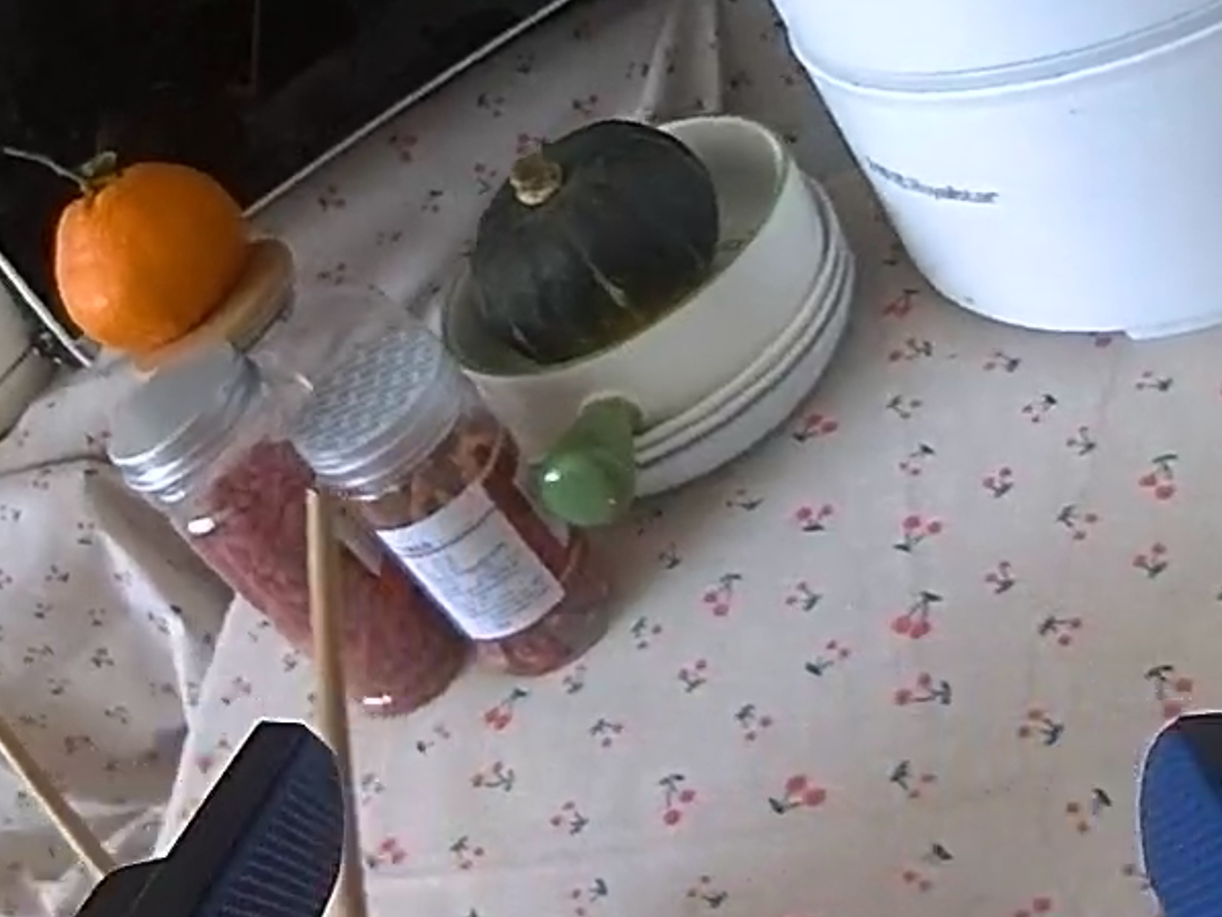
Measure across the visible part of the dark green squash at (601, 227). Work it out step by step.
Actual span ≈ 10.1 cm
Endpoints: (473, 313), (700, 162)
Span in the image = √((700 − 473)² + (313 − 162)²) = 273 px
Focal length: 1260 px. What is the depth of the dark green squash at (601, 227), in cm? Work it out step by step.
Distance = focal length × actual span ÷ span in the image = 1260 × 10.1 ÷ 273 = 46.6 cm
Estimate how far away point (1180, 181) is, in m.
0.36
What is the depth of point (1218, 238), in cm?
37.6
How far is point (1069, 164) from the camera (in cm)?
36.5
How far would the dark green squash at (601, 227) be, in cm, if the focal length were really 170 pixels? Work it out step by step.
Distance = focal length × actual span ÷ span in the image = 170 × 10.1 ÷ 273 = 6.3 cm
